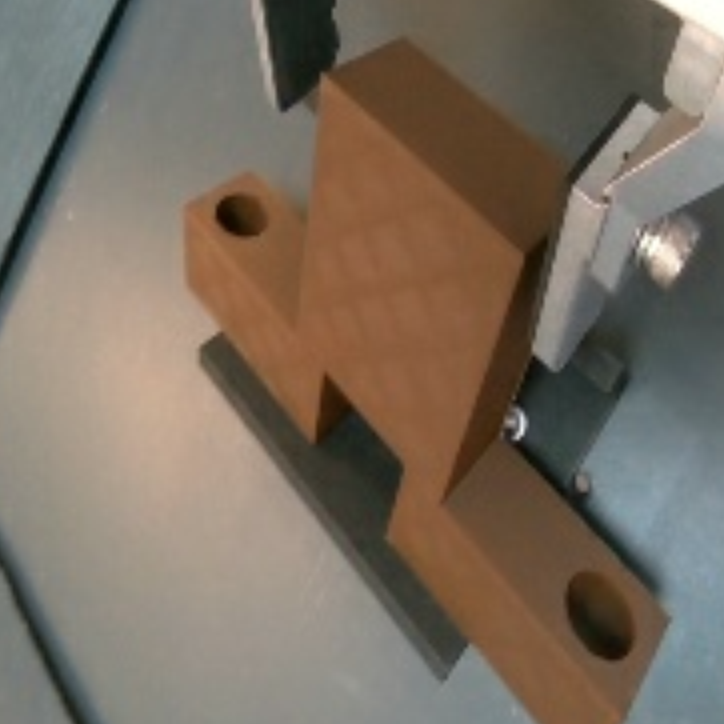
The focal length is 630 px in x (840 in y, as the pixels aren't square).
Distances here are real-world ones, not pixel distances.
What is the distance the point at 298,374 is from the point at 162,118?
0.14 meters

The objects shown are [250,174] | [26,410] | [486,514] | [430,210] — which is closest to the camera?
[430,210]

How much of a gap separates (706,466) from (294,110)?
0.18 m

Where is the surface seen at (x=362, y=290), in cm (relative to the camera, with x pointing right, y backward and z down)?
(0.0, -16.3, -1.4)

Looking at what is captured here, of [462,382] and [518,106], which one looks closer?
[462,382]

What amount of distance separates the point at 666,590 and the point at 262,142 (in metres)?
0.20

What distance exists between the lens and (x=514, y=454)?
7.41 inches

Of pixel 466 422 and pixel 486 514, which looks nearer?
pixel 466 422

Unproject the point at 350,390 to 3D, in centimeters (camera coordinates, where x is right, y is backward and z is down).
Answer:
(-0.3, -18.5, 0.6)

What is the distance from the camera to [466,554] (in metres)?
0.17

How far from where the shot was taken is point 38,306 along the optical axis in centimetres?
32.2

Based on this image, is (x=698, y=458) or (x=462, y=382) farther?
(x=698, y=458)

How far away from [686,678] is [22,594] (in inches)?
11.60

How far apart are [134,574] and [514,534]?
0.610 ft

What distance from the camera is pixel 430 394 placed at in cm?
15.9

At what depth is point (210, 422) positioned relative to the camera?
0.892 ft

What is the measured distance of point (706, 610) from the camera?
0.617 feet

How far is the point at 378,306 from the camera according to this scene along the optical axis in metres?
0.16

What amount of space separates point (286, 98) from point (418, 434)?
7.4 cm

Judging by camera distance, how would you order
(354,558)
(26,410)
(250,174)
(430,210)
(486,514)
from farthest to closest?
(26,410), (250,174), (354,558), (486,514), (430,210)

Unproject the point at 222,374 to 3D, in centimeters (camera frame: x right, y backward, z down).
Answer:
(-5.0, -22.5, 0.3)

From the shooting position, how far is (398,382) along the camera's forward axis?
0.547 ft

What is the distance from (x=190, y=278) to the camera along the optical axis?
235 millimetres
